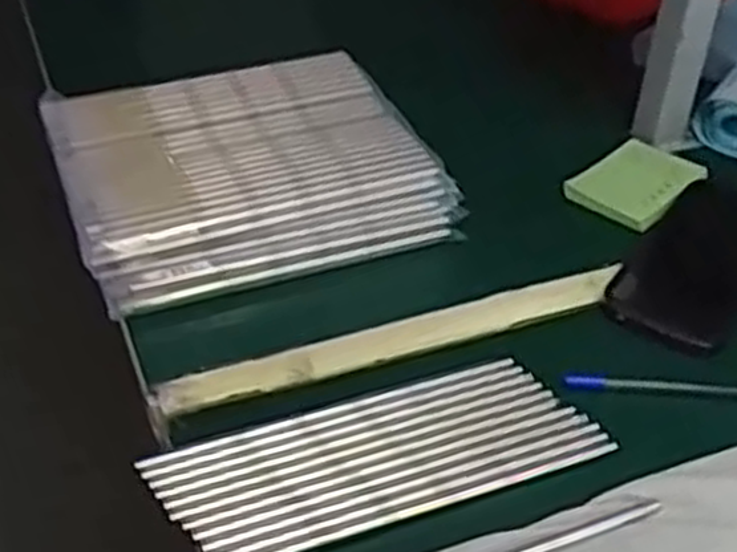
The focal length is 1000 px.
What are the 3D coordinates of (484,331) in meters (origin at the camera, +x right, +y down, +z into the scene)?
(0.075, 0.036, 0.651)

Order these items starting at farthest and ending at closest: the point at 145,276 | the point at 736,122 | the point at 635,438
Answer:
the point at 736,122 > the point at 145,276 > the point at 635,438

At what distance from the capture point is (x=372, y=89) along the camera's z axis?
75.4 cm

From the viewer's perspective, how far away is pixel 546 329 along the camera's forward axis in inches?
25.50

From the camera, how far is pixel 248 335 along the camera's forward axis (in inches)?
27.23

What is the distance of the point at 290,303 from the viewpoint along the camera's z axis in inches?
27.13

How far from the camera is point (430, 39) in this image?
50.15 inches

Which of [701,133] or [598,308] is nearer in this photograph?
[598,308]

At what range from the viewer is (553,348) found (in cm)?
62.7

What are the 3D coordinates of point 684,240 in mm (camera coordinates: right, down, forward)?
(228, -25, 727)

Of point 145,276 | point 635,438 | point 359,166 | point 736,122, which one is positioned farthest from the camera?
point 736,122

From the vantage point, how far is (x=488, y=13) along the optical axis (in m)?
1.259

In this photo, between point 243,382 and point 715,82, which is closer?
point 243,382

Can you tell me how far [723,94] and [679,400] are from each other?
34.8 centimetres

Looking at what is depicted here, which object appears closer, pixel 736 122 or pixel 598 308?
pixel 598 308

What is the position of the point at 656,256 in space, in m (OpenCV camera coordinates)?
(0.205, -0.014, 0.716)

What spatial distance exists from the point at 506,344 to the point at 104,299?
0.256 metres

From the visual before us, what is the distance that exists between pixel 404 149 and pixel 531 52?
62.0cm

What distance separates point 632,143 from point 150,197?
1.277ft

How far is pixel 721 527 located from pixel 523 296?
208 mm

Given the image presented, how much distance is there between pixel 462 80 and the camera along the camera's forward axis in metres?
1.288

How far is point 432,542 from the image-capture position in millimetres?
507

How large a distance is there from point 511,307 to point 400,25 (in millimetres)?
694
